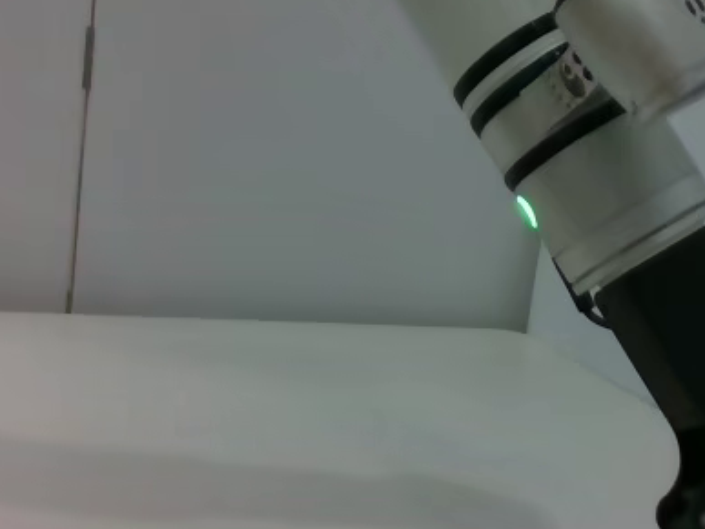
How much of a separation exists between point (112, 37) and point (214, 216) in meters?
0.14

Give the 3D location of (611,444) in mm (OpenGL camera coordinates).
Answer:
(156, -109, -657)

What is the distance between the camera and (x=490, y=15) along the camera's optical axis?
38.0cm

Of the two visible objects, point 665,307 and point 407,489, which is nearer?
point 665,307

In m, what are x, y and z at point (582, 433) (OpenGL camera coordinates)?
(0.141, -0.104, -0.671)

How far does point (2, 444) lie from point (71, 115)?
28.0cm

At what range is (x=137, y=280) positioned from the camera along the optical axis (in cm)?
81.8

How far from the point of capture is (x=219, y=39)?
0.79 metres

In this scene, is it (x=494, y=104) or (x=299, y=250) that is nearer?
(x=494, y=104)

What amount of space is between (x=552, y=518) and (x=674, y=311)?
0.746 ft

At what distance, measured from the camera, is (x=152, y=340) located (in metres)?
0.76

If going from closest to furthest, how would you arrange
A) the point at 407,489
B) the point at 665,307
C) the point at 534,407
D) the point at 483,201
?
1. the point at 665,307
2. the point at 407,489
3. the point at 534,407
4. the point at 483,201

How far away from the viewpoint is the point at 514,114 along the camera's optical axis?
1.221ft

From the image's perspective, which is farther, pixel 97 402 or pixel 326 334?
pixel 326 334

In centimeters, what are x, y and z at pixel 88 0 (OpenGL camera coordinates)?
(-17.3, 17.4, -75.4)

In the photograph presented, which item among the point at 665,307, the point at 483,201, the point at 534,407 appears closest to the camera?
the point at 665,307

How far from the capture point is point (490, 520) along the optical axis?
0.54 metres

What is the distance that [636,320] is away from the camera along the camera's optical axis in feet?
1.15

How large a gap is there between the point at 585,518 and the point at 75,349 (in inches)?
13.62

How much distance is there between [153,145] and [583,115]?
1.600 ft

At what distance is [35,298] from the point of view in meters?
0.79

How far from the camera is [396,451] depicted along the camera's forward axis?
61.2 centimetres

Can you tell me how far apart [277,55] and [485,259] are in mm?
246
